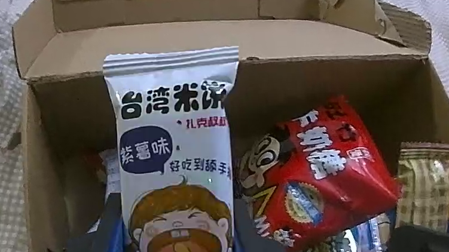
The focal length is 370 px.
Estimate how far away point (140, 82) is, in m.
0.11
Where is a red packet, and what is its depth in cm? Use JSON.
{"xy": [328, 174], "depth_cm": 19.3}
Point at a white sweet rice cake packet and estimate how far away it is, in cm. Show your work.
Position in the image: (176, 186)
Edge pixels: (120, 207), (233, 203)
Size in the image = √((233 - 120)² + (207 - 203)²) = 113 px
Physical size ≈ 3.1 cm
Depth = focal length · physical size / size in the image = 370 · 3.1 / 113 = 10.2 cm
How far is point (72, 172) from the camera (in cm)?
26.2
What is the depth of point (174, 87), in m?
0.11
